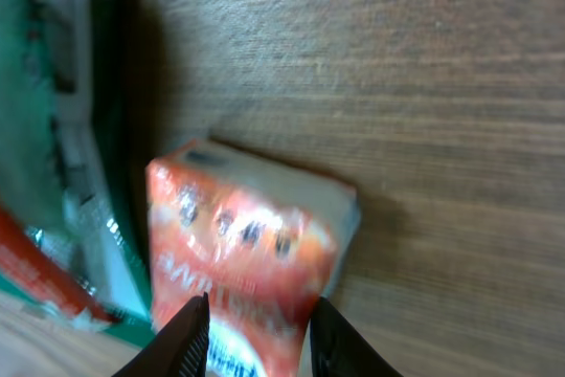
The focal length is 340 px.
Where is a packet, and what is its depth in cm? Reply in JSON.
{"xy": [254, 220], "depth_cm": 7.8}
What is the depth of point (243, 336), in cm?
9.5
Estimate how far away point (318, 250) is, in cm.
7.4
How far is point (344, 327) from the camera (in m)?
0.072
